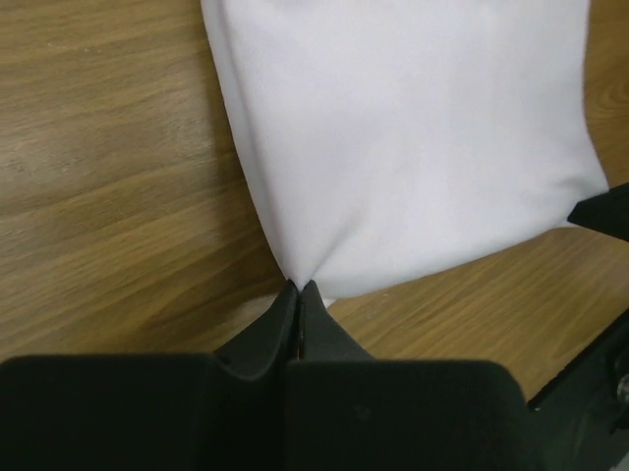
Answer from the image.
* **the point at (314, 130) depth (from camera) (inches):** 6.3
* **the point at (50, 192) distance to camera (inches):** 5.2
* **Euclidean distance the point at (50, 192) to the point at (314, 130) (inches):** 3.9
* **depth gap the point at (595, 106) vs the point at (155, 334) (inches):** 5.4
* **farther target (the point at (467, 134), the point at (104, 39)):** point at (467, 134)
* **the point at (101, 322) distance to camera (inches):** 5.6
* **straight-line distance the point at (155, 334) to the point at (595, 106) (inches):** 13.3
